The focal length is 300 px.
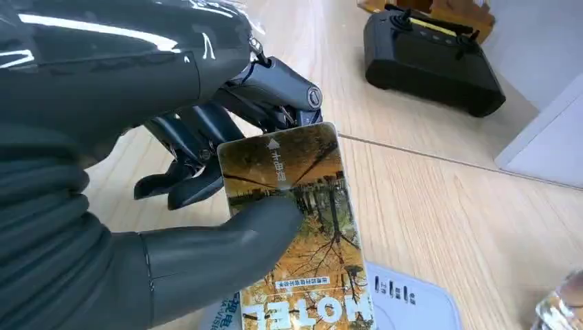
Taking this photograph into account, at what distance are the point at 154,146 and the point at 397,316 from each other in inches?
7.46

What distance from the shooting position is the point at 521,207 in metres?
0.28

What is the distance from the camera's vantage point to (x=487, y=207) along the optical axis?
268 millimetres

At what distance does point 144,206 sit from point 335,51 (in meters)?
0.35

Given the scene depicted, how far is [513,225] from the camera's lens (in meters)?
0.26

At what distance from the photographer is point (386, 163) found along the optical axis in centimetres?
27.2

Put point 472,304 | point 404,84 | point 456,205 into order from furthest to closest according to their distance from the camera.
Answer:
1. point 404,84
2. point 456,205
3. point 472,304

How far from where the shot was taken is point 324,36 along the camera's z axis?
45.9cm

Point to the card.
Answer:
[302,234]

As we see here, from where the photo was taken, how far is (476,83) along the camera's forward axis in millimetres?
371

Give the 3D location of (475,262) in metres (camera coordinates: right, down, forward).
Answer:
(0.132, 0.071, 0.215)

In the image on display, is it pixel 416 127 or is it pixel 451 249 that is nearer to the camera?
pixel 451 249

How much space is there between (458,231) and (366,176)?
84mm

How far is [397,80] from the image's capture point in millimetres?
370

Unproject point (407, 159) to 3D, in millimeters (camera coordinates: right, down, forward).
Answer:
(108, -7, 286)

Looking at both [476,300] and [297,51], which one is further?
[297,51]

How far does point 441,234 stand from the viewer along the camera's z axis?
0.738 feet

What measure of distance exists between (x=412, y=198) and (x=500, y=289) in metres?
0.09
